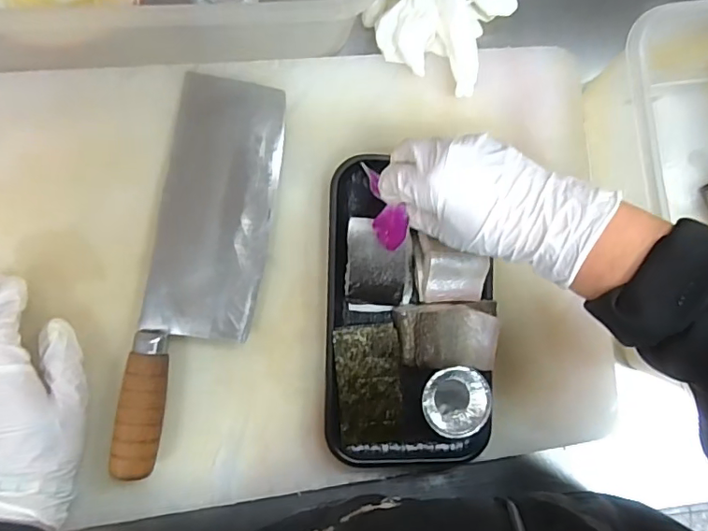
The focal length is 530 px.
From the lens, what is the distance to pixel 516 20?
19.43 inches

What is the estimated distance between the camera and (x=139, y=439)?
385mm

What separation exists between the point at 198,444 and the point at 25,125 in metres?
0.279

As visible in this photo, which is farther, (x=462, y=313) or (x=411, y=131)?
(x=411, y=131)

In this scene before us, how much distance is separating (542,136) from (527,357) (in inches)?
7.52

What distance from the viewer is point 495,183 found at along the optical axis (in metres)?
0.322

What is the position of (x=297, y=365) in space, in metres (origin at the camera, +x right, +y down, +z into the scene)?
(-0.045, 0.081, 0.432)

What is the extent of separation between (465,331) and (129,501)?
28.6cm

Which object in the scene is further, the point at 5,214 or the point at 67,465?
the point at 5,214

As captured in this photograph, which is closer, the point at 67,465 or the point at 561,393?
the point at 67,465

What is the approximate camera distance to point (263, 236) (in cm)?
42.4

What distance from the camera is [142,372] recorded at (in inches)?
15.34

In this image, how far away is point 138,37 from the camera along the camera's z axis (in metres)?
0.416

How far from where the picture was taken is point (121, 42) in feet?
1.358

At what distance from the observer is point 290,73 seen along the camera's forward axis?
0.438 meters

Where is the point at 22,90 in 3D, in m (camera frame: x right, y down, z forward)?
(-0.252, -0.134, 0.416)

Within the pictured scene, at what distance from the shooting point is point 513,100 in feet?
1.492

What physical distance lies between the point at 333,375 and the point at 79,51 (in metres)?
0.310

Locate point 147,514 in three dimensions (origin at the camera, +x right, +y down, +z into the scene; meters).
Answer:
(-0.157, 0.190, 0.412)

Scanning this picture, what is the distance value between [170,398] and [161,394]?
2.2 centimetres

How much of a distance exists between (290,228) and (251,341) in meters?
0.096
